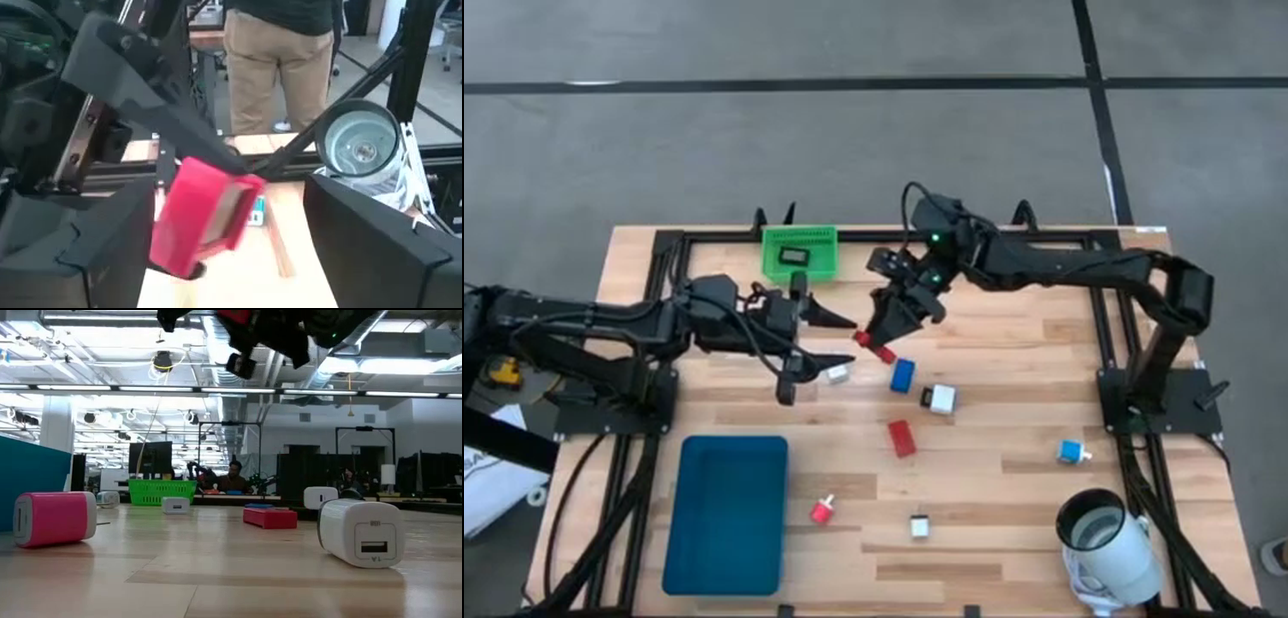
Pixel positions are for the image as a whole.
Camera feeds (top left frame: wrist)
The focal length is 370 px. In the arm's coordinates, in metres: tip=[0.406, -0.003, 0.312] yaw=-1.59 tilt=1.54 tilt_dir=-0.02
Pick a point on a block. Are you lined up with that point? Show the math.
Block: at (204, 215)
Spot straight below the gripper: (234, 192)
Error right in the image ≈ -0.010 m
Error up in the image ≈ -0.002 m
Image right, in the arm's axes = (cos(yaw), sin(yaw)) = (cos(-1.59), sin(-1.59)) = (-0.019, -1.000)
Image up, in the arm's axes = (-sin(yaw), cos(yaw)) = (1.000, -0.019)
Move = error right * image right + error up * image up = -0.010 * (-0.019, -1.000) + (-0.002) * (1.000, -0.019) = (-0.002, 0.010) m
New position = tip + move = (0.406, -0.003) + (-0.002, 0.010) = (0.404, 0.007) m
Distance to move = sqrt((-0.002)^2 + 0.010^2) = 0.010 m
Lined up (within 0.02 m)? 0.010 < 0.02, so yes
